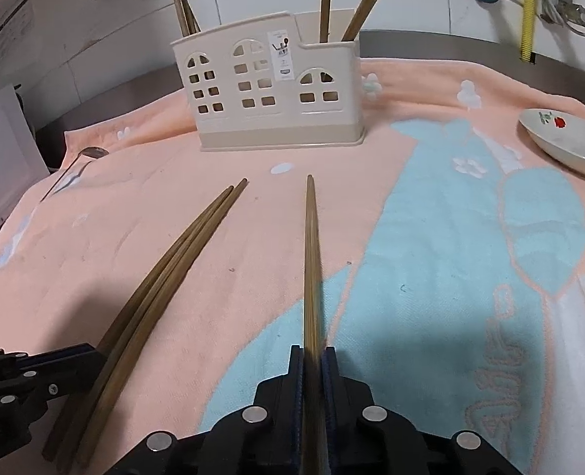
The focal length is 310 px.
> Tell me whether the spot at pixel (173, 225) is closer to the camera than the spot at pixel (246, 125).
Yes
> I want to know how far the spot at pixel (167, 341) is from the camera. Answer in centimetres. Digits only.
14.6
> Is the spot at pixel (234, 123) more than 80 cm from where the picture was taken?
No
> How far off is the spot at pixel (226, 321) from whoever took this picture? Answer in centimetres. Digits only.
15.1
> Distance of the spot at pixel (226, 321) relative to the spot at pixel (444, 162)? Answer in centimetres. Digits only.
23.0
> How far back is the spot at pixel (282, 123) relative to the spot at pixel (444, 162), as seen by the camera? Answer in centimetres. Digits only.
4.8
